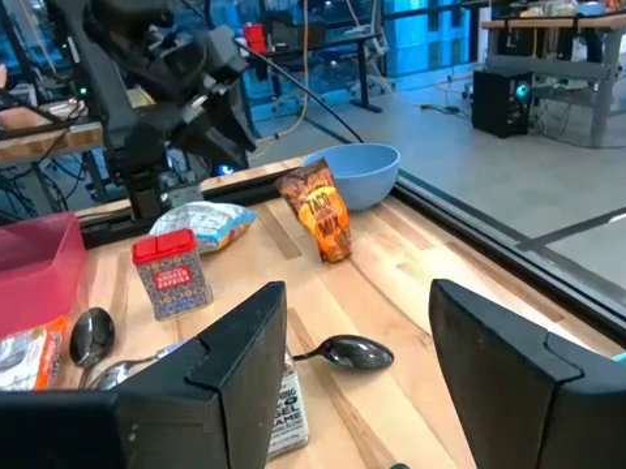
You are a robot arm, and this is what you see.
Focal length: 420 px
how far away is the point at [363, 125] from the camera in this shot
Answer in feet.
Answer: 14.1 ft.
Tell me the distance from the camera to the point at [543, 81]. Answer in feet.
Answer: 10.4 ft.
How long would a straight line from the point at [385, 38] to the point at [521, 134] be, in feet?
Answer: 7.3 ft.
Which lies at a shorter distance from the camera: the point at [398, 325] or the point at [42, 237]?
Answer: The point at [398, 325].
What is the distance between the point at [363, 125] and the point at [320, 198], measured point to point, in feet?
Answer: 13.0 ft.
how far behind the point at [320, 198], depth-wise, is the point at [521, 134], in feet?
Answer: 9.5 ft.
